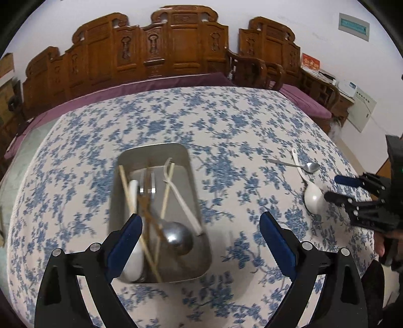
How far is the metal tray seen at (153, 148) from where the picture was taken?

It's about 25.6 centimeters away.

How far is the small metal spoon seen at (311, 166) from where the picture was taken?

It's about 29.6 centimeters away.

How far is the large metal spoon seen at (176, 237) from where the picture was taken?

It's about 20.4 centimeters away.

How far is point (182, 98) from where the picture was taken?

It's about 49.6 centimeters away.

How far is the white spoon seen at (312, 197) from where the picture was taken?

It's about 23.9 centimeters away.

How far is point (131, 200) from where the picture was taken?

It's about 21.1 centimeters away.

